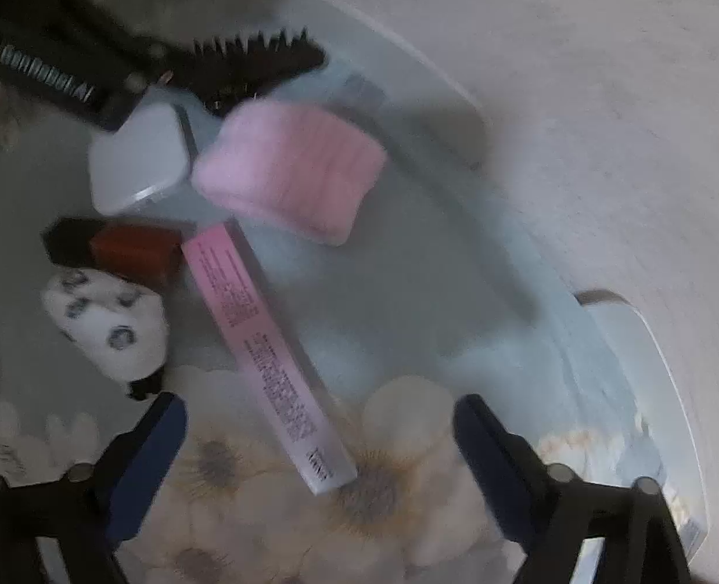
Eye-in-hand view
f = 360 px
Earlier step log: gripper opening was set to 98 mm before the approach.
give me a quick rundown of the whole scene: A gripper is open over a table with a flowered blue-grey cover. A few small items are grouped toward the left and top, including a slim pink printed box, a fluffy pink item, a white case and a white item with dark markings. The right side of the cover is mostly clear, with a pale surface beyond the table edge.
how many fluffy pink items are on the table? There is one fluffy pink item.
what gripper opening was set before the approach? The gripper opening was set to 98 mm.
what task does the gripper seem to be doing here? It seems to be picking up or sorting small personal items on a covered table.
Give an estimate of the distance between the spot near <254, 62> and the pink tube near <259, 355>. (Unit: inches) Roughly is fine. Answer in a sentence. Measured point to point, the spot near <254, 62> and the pink tube near <259, 355> are 6 inches apart.
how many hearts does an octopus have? An octopus has three hearts.
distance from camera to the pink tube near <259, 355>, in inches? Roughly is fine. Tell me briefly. The pink tube near <259, 355> sits 6 inches from the camera.
